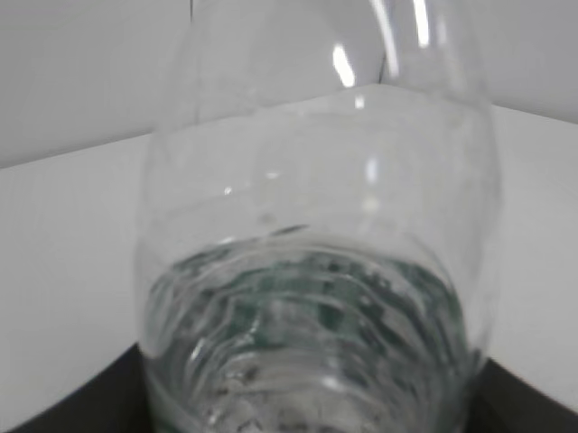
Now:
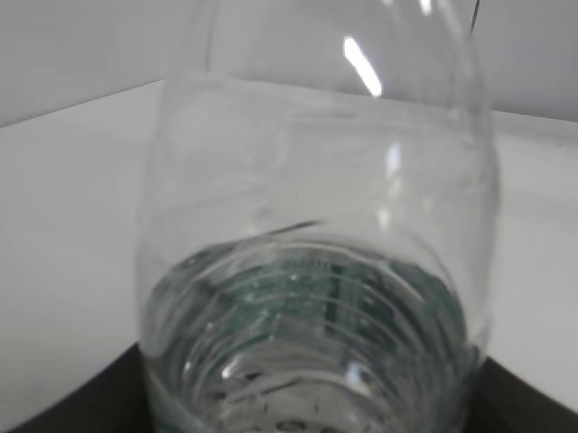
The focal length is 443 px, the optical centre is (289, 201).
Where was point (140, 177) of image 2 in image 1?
[336, 179]
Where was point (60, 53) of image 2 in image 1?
[271, 58]
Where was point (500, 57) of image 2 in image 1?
out of view
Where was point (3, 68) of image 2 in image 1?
[228, 67]
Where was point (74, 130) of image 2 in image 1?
[274, 127]
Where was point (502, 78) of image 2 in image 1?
out of view
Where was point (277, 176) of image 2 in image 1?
[470, 199]
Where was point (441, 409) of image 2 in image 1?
on the gripper
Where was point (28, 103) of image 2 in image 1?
[239, 99]
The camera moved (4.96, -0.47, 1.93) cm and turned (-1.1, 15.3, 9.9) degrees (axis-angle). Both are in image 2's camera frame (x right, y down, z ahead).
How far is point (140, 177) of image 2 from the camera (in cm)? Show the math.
Match in image 1: (336, 179)
Lens distortion: small
With the camera's turn undone = (336, 179) rotated by (1.1, -15.3, -9.9) degrees = (212, 173)
Shift in x = 212 - 140 = 72 px
Pixels from centre = 212 - 289 = -77 px
Depth = (focal length * move right - pixels from centre * move ahead) / shift = (443 * 4.96 - (-77) * 1.93) / 72 = (2197.28 - (-148.61)) / 72 = 2345.89 / 72 = 32.6 cm
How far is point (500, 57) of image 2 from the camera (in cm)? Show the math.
Match in image 1: out of view, so can't triangulate
Depth: about 51.9 cm
